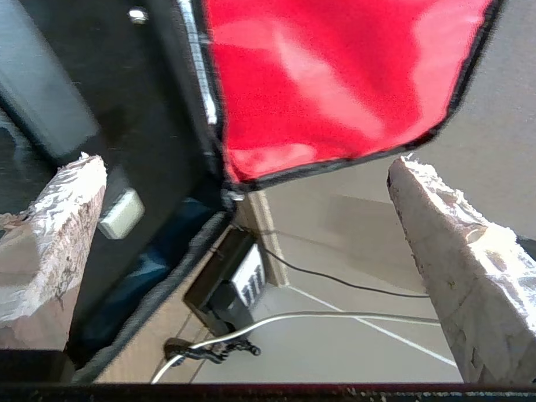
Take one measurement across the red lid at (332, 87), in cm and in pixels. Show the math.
True size ≈ 17.5 cm
Edge pixels: (219, 87), (464, 87)
Size in pixels = 464 - 219 = 245 px
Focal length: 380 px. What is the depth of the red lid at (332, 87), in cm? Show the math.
Depth = focal length × true size / size in pixels = 380 × 17.5 / 245 = 27.1 cm
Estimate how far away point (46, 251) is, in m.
0.08
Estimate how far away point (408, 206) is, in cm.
10.9
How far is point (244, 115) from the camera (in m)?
0.27
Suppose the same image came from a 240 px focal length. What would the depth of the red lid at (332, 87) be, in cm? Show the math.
Depth = focal length × true size / size in pixels = 240 × 17.5 / 245 = 17.1 cm
